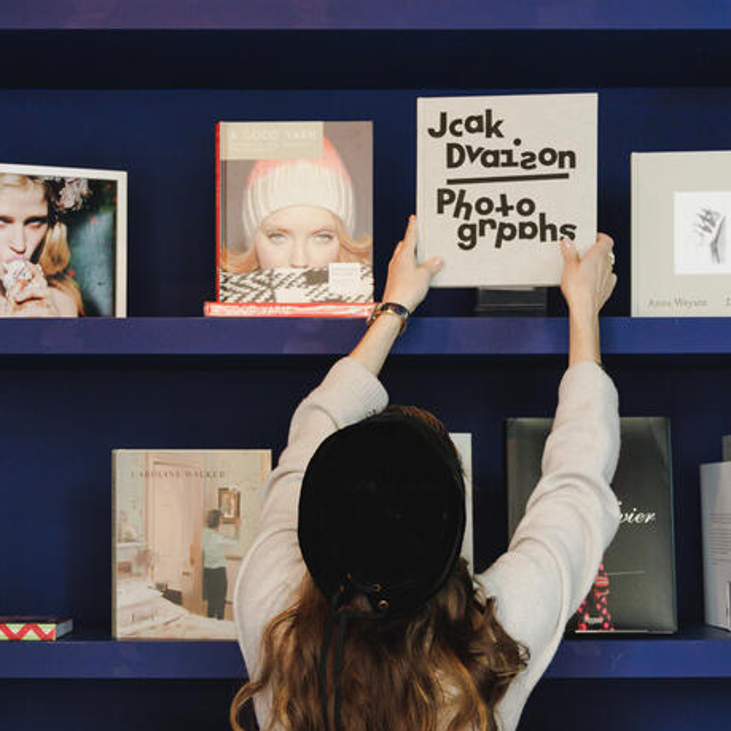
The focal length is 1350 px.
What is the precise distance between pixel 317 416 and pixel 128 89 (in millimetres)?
851

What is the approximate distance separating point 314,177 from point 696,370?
749 mm

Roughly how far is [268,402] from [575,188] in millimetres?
647

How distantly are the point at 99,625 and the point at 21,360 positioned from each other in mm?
470

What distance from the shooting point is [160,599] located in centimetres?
203

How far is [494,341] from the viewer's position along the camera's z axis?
1969mm

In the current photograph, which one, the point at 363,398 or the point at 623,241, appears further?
the point at 623,241

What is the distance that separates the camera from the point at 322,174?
6.70 feet

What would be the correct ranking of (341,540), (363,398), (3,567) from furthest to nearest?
(3,567), (363,398), (341,540)

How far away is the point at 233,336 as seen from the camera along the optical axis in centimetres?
197

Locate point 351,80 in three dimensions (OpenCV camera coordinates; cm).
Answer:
(-2, -48, 224)

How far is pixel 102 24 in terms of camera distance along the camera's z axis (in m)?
1.95

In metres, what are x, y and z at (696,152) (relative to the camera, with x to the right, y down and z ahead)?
(0.52, -0.34, 2.14)

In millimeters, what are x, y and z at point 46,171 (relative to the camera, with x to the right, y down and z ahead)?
(-495, -302, 2081)

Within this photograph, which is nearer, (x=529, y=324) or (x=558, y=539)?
(x=558, y=539)

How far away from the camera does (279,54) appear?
6.83 ft

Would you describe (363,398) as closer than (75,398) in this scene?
Yes

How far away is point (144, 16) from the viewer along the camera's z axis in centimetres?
195

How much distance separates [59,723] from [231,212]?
2.99 ft

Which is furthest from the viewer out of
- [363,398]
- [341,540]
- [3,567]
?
[3,567]

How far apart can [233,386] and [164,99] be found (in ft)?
1.65

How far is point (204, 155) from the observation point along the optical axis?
229 cm

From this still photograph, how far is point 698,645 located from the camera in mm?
1969
